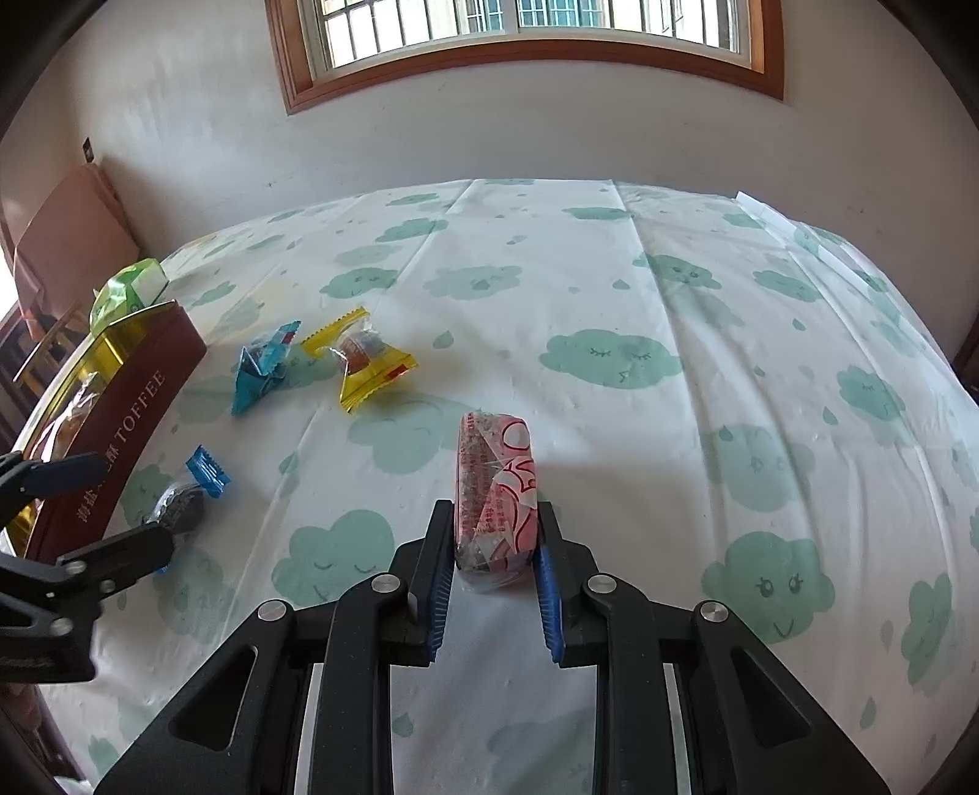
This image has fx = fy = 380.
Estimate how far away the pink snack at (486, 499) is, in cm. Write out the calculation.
True size ≈ 2.2 cm
Edges: (456, 499), (536, 499)
Size in pixels = 536 - 456 = 80 px
Distance = focal length * true size / size in pixels = 380 * 2.2 / 80 = 10.5 cm
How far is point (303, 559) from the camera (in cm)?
12.6
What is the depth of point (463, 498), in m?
0.10
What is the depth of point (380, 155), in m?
0.95
